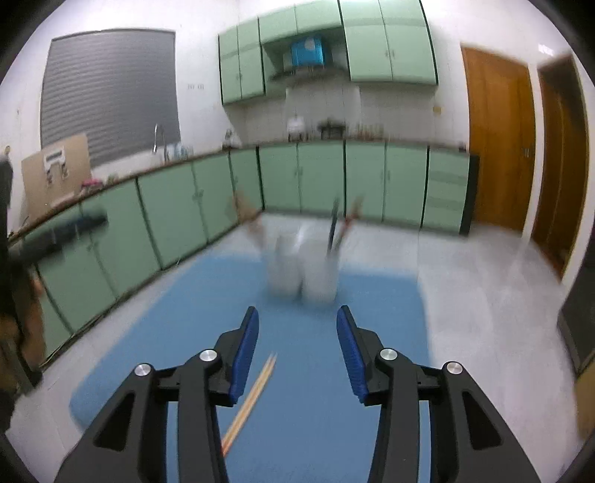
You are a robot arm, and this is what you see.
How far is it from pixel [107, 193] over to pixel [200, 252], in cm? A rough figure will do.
Roughly 94 centimetres.
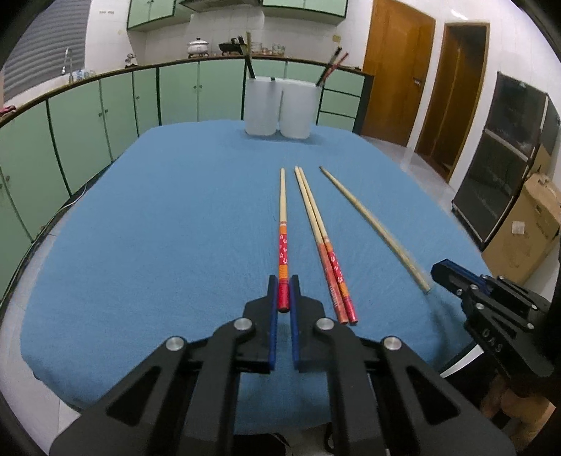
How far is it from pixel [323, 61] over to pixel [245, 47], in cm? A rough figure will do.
Roughly 232 centimetres.
